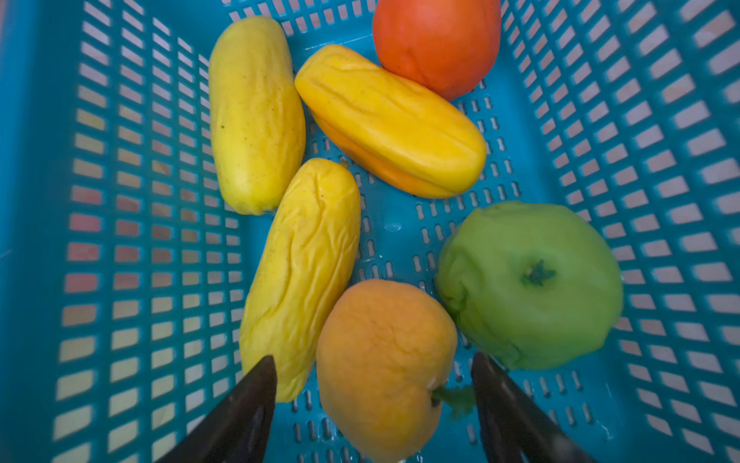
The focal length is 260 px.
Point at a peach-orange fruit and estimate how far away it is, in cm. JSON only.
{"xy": [384, 361], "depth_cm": 9.0}
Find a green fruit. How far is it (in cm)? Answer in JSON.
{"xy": [529, 280], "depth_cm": 9.0}
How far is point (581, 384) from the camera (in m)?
0.143
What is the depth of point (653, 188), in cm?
11.1
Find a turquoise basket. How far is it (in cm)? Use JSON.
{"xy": [660, 167], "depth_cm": 10.7}
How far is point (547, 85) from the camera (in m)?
0.152
